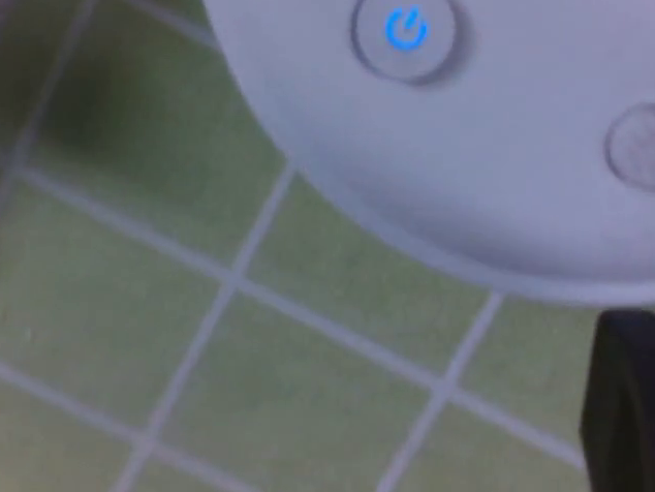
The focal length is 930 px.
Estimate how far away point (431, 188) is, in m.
0.153
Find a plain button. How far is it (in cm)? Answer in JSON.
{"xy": [651, 145], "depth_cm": 14.9}
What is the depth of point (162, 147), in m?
0.182
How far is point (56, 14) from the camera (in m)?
0.175
